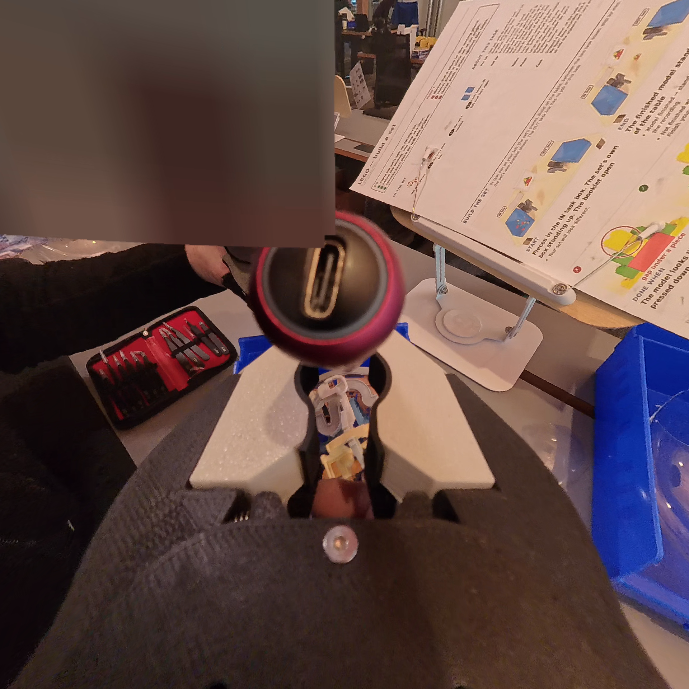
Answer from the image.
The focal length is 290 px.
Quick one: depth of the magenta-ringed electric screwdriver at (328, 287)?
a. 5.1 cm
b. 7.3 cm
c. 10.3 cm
a

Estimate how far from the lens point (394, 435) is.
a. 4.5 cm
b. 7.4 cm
b

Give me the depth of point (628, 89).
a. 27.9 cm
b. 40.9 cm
a

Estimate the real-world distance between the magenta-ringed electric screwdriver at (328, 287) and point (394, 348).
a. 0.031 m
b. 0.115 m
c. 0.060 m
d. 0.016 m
c

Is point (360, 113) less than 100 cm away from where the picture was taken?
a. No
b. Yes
a

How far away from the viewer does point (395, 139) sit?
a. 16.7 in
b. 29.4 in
a

